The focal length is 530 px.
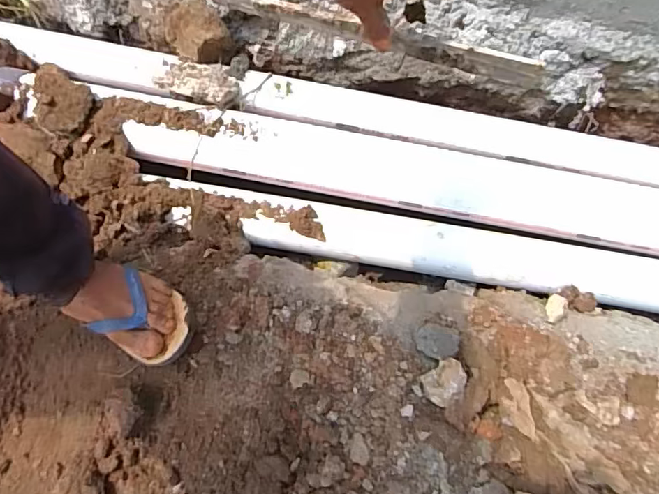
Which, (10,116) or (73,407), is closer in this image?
(73,407)

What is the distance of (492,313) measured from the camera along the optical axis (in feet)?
2.48

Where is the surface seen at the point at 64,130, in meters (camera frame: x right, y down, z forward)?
(-0.438, -0.193, 0.883)

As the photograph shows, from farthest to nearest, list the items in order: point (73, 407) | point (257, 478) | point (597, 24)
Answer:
point (597, 24), point (73, 407), point (257, 478)

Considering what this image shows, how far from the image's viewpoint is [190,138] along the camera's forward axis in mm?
891

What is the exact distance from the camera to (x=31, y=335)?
0.76m

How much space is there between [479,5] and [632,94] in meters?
0.32

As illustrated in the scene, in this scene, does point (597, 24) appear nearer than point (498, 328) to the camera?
No

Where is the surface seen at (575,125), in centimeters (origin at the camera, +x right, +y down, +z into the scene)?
(45.6, -22.4, 96.9)

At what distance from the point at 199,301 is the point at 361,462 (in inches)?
12.15

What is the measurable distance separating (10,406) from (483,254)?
724mm

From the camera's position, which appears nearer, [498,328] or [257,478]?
[257,478]

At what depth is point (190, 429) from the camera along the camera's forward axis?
69.1 cm

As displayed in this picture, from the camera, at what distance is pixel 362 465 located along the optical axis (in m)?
0.63

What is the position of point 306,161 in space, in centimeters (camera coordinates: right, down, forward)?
(-4.0, -14.5, 89.7)

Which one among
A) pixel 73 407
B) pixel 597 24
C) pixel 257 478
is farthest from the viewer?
pixel 597 24

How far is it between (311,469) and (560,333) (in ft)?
1.28

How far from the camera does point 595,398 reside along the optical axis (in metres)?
0.68

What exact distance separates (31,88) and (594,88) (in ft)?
3.17

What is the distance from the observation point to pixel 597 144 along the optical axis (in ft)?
3.00

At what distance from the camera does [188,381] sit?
0.71 m

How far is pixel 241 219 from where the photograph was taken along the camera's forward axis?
34.13 inches

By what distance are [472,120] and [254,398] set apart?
0.61 m
